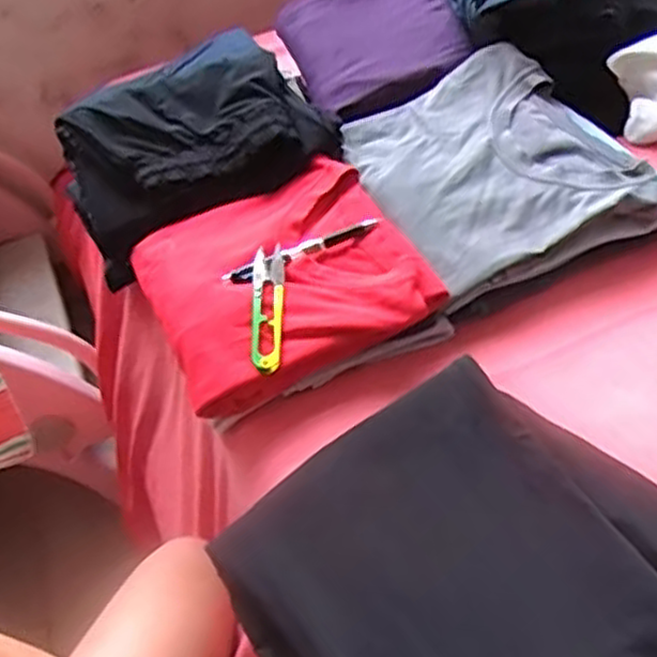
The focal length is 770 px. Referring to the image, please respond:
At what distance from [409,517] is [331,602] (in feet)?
0.25

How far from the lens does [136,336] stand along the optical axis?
34.22 inches

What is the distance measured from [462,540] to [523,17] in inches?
22.43

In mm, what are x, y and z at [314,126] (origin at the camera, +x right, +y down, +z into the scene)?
(-14, -197, 763)

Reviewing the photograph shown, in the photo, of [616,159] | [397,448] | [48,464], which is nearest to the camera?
[397,448]

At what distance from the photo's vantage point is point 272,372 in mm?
611

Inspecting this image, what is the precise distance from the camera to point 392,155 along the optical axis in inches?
29.74

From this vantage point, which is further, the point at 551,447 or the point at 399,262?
the point at 399,262

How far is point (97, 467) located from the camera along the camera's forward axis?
1071 mm

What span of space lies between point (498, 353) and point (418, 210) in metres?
0.15

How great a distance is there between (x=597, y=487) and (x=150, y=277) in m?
0.42

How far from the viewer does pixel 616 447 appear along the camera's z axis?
0.57 metres

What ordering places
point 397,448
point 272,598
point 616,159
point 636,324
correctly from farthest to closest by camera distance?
point 616,159
point 636,324
point 397,448
point 272,598

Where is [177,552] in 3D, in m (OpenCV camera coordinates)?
(-0.131, 0.195, 0.662)

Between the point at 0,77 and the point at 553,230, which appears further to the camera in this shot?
the point at 0,77

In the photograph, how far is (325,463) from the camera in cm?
56.4

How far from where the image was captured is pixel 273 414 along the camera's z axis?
0.64 metres

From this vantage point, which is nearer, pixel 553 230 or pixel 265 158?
pixel 553 230

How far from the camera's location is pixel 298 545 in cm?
51.4

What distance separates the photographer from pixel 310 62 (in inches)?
34.88

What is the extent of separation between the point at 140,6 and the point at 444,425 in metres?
0.87

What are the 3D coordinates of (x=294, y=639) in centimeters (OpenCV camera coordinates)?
(-2.1, 19.5, 47.6)

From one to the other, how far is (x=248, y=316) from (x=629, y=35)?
1.654 feet
